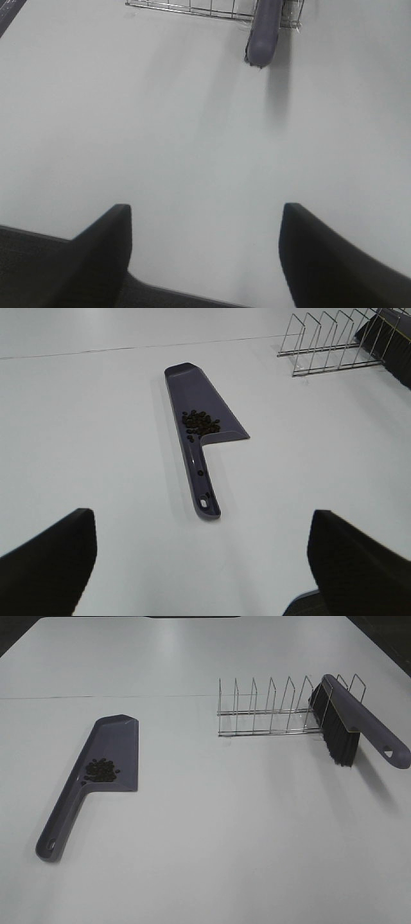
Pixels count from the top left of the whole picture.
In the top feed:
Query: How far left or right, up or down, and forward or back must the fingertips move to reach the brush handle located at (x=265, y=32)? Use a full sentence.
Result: Relative to the jaws and in their own frame, the brush handle located at (x=265, y=32) is 0.064 m to the right, 0.061 m up and 0.236 m forward.
